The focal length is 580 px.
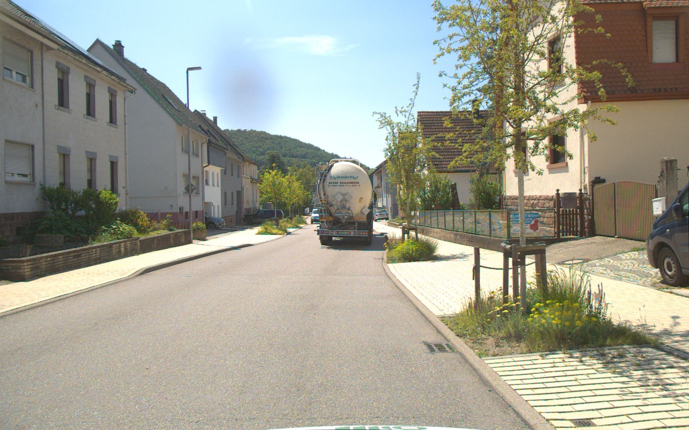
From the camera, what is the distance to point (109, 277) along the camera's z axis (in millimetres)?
14351

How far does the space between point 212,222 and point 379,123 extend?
97.1 ft

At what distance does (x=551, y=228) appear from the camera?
19922 millimetres

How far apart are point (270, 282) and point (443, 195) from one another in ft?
96.3

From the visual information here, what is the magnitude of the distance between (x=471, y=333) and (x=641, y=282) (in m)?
4.81

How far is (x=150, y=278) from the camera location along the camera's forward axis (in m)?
14.6

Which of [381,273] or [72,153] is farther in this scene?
[72,153]

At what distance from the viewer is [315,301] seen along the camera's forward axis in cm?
1042

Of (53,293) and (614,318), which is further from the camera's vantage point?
(53,293)

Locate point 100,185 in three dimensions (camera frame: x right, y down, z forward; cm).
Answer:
(-1094, -108, 2539)

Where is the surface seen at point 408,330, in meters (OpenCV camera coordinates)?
(0.78, 1.51, 7.72)

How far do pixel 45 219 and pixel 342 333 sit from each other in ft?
55.1

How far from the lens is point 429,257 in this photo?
18524mm

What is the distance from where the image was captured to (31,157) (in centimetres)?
1990

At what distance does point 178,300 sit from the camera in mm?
10570

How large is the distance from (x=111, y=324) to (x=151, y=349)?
201 centimetres

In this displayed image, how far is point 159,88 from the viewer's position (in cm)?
4696

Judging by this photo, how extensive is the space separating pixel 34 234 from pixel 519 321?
17.6 meters

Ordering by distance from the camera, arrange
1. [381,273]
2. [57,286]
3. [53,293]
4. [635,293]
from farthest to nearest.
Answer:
[381,273] → [57,286] → [53,293] → [635,293]

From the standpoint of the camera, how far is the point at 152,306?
9.89 meters

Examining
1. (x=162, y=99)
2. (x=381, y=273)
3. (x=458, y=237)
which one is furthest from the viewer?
(x=162, y=99)

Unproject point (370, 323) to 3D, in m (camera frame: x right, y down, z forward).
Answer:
(0.29, 1.54, 8.35)

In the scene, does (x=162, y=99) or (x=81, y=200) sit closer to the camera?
(x=81, y=200)
